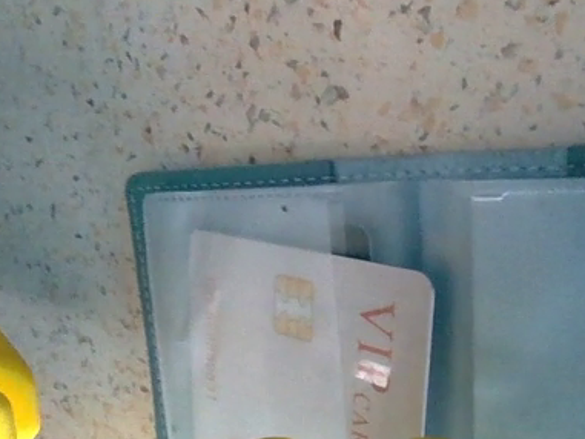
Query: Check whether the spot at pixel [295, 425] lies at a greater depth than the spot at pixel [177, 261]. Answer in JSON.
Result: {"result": false}
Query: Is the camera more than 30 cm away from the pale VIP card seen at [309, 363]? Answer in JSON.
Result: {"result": false}
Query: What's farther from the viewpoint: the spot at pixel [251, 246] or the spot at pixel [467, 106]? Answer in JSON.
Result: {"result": "spot at pixel [251, 246]"}
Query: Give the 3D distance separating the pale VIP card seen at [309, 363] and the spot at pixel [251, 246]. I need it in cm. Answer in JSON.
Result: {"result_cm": 2.7}
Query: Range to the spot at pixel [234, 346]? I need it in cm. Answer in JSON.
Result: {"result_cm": 12.9}
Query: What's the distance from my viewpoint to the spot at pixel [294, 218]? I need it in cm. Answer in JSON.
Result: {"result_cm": 11.9}
